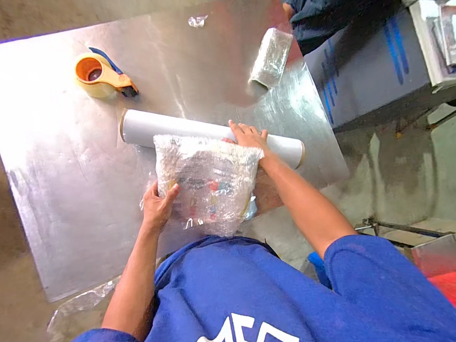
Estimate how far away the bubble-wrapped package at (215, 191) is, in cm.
47.9
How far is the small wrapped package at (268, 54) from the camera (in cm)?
65.5
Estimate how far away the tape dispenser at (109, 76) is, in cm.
59.6
